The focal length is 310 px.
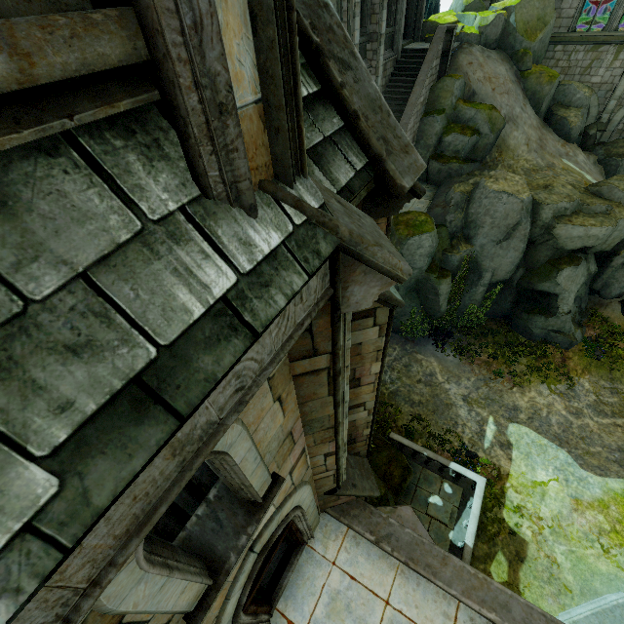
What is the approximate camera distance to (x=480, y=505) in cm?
1106

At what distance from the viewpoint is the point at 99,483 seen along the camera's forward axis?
43.4 inches

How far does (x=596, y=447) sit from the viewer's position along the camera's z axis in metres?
14.2

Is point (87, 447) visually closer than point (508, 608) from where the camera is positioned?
Yes

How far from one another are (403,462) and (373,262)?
1218cm

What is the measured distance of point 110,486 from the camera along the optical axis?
1.12 metres

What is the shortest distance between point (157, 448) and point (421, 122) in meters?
22.0

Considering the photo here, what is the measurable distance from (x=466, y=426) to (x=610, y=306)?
38.1 feet

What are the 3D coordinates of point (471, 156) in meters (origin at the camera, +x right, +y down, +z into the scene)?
(9.64, -9.40, 18.86)

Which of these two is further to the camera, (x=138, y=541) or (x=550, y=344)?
(x=550, y=344)

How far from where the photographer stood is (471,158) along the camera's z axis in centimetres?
1891

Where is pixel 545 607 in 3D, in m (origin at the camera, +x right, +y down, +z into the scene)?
(7.87, 9.97, 10.52)

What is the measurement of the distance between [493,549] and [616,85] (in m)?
28.2

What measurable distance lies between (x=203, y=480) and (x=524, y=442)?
1597 centimetres

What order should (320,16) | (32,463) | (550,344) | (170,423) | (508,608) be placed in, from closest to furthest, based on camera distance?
(32,463), (170,423), (320,16), (508,608), (550,344)

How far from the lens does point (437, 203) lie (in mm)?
17344

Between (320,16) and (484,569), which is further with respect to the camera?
(484,569)

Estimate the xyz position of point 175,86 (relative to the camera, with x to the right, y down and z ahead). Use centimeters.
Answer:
(-54, -88, 122)

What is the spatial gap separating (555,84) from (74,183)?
1075 inches

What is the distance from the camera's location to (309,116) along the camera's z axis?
11.0ft

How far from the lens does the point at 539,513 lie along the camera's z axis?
12.5 m

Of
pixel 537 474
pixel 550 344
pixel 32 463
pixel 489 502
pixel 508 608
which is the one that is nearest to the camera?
pixel 32 463

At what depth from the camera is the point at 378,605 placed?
6688mm
